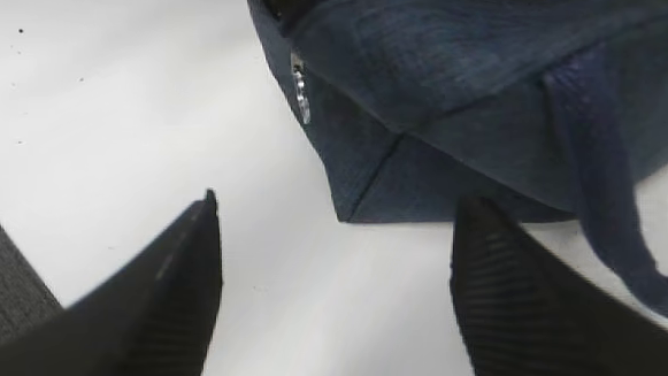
**Question:** Quick check: fingertips to the bag located at (488, 83), along the approach axis, how far?
**Answer:** about 1.2 inches

**Question:** My hand camera: how far up or down to the bag located at (488, 83) from my aim?
**Answer:** up: 0.9 inches

**Question:** Does the bag located at (488, 83) lie left or right of the jaws?
**Answer:** right

